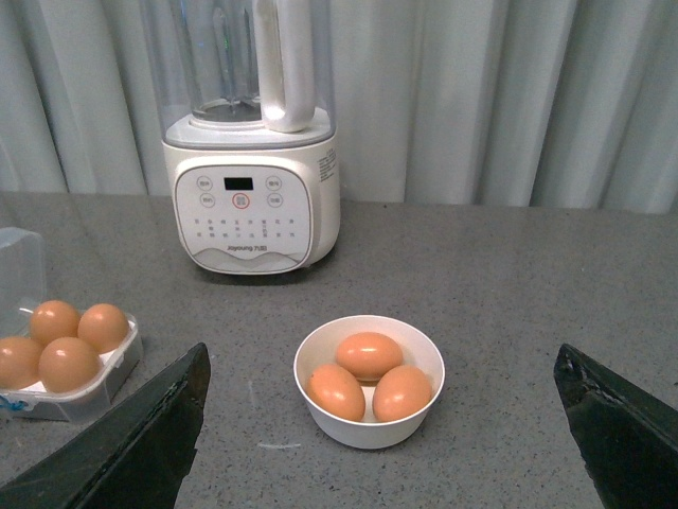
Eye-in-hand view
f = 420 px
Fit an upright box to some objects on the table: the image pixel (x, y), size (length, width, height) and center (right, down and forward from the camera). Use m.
1. white bowl: [318, 348]; [0.118, 0.110, 0.045]; [0.024, 0.107, 0.349] m

